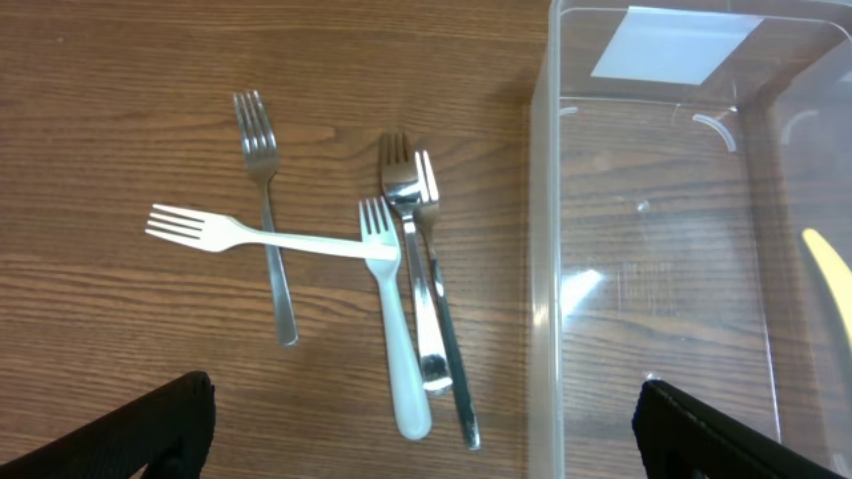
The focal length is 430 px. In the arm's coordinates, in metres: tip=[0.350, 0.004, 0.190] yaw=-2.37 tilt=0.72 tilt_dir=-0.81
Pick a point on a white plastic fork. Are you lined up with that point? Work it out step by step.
White plastic fork: at (413, 414)
Where the gripper would land if lowered vertically: (422, 369)
Gap right in the image ≈ -0.006 m
Gap up in the image ≈ -0.028 m
Image right, in the arm's axes = (cos(yaw), sin(yaw)) = (cos(-2.37), sin(-2.37)) = (-0.717, -0.697)
Image up, in the arm's axes = (-sin(yaw), cos(yaw)) = (0.697, -0.717)
Move = gap right * image right + gap up * image up = -0.006 * (-0.717, -0.697) + (-0.028) * (0.697, -0.717) = (-0.015, 0.024) m
Target = tip + move = (0.350, 0.004) + (-0.015, 0.024) = (0.335, 0.028) m
Distance to move = sqrt((-0.015)^2 + 0.024^2) = 0.028 m
Lined up (within 0.02 m)? 0.028 >= 0.02, so no
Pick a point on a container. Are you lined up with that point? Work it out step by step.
Container: at (690, 124)
Where the gripper would land if lowered vertically: (422, 369)
Gap right in the image ≈ 0.204 m
Gap up in the image ≈ 0.182 m
Image right, in the arm's axes = (cos(yaw), sin(yaw)) = (cos(-2.37), sin(-2.37)) = (-0.717, -0.697)
Image up, in the arm's axes = (-sin(yaw), cos(yaw)) = (0.697, -0.717)
Move = gap right * image right + gap up * image up = 0.204 * (-0.717, -0.697) + 0.182 * (0.697, -0.717) = (-0.019, -0.273) m
Target = tip + move = (0.350, 0.004) + (-0.019, -0.273) = (0.331, -0.269) m
Distance to move = sqrt((-0.019)^2 + (-0.273)^2) = 0.274 m
Lined up (within 0.02 m)? 0.274 >= 0.02, so no
